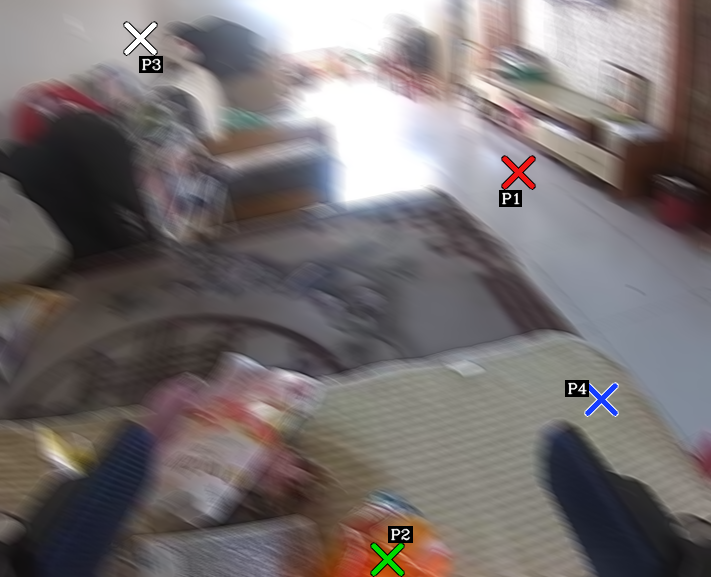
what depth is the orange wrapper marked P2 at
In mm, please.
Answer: 228 mm
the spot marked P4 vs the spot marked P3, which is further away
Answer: The spot marked P3
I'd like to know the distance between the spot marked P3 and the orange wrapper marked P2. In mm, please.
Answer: 2682 mm
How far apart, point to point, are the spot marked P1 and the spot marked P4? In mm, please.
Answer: 2702 mm
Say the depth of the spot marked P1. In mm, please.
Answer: 2842 mm
